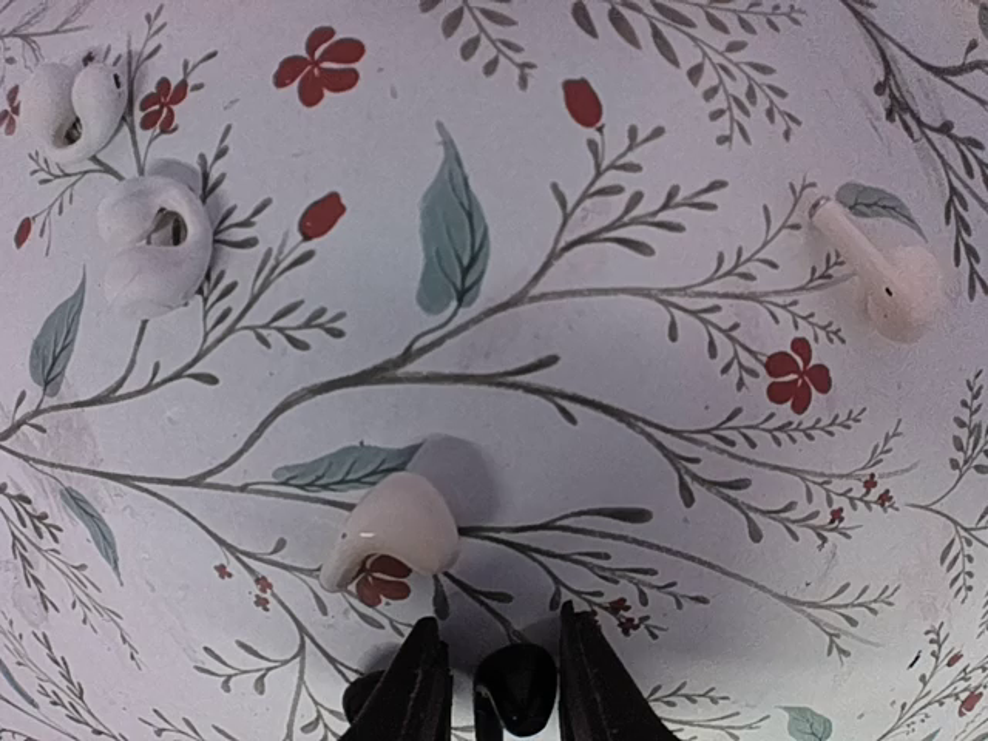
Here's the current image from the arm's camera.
If the wrist camera were remounted upside down, on which side of the gripper would the cream earbud near column 156, row 277 show up in its photos, right or left? Format: JSON Answer: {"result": "right"}
To carry something from the cream earbud near column 156, row 277 over to the black earbud near column 516, row 678, which direction in the camera image does the arm travel, right or left? Format: JSON Answer: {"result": "right"}
Which of the white earbud near column 403, row 521 or the cream earbud near column 156, row 277 would a wiper moving downward from the image's top border reach sooner? Format: JSON Answer: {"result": "the cream earbud"}
